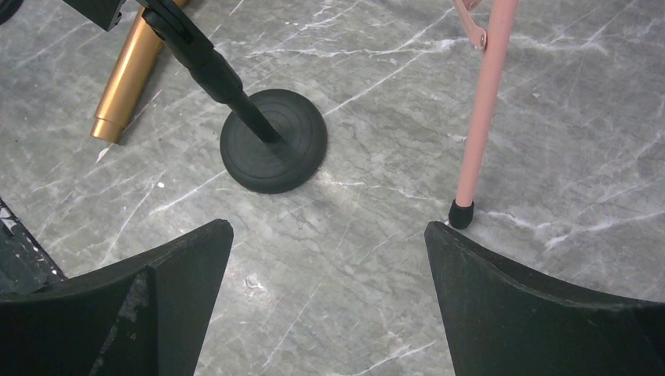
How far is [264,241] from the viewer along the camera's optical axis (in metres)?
0.326

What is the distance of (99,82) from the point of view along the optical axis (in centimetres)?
40.6

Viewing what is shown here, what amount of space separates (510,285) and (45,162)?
0.492 meters

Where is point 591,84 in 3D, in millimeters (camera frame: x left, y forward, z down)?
(-238, 316, -96)

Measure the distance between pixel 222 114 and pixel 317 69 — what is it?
114 millimetres

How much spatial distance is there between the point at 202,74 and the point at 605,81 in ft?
1.152

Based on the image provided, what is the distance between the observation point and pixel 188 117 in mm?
374

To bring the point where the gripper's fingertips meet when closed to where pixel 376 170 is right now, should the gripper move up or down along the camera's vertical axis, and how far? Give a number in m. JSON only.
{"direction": "up", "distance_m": 0.034}

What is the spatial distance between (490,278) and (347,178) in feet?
0.814

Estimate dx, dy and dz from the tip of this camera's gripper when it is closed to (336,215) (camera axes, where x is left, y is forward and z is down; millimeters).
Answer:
(-3, 173, 8)

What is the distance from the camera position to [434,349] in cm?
28.2

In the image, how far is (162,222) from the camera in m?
0.348

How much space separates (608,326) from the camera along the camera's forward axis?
0.048 meters

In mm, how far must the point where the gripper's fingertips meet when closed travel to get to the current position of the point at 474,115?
145

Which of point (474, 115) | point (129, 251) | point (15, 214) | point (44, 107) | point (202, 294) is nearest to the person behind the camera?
point (202, 294)

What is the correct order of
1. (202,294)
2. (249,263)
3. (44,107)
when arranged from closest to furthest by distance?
(202,294) < (249,263) < (44,107)

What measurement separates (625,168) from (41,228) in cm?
58.5

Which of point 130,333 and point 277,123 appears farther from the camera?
point 277,123

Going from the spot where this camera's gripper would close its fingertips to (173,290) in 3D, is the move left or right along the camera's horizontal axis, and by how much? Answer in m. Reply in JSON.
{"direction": "left", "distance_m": 0.043}

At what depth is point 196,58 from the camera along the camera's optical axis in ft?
0.647

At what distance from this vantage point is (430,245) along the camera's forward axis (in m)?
0.145

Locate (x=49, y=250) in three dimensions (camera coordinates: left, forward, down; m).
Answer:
(0.311, 0.360, 0.068)

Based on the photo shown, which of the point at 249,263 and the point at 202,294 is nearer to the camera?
the point at 202,294

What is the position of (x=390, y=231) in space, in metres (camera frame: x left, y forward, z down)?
(-0.048, 0.311, 0.041)

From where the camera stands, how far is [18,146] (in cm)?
40.1

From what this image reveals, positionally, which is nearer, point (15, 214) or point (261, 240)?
point (261, 240)

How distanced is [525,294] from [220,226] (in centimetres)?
11.3
